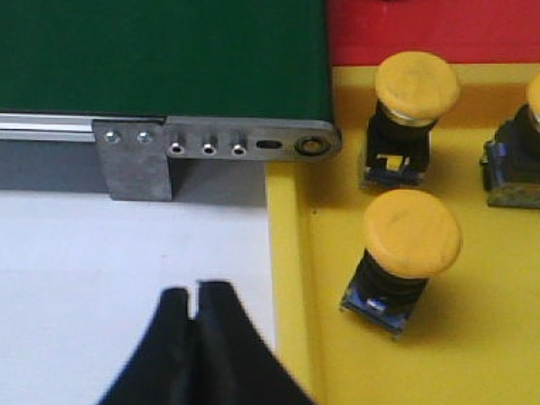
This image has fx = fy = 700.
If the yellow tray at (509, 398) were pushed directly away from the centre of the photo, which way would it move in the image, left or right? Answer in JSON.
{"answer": "right"}
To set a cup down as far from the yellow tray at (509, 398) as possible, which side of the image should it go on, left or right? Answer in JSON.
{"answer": "left"}
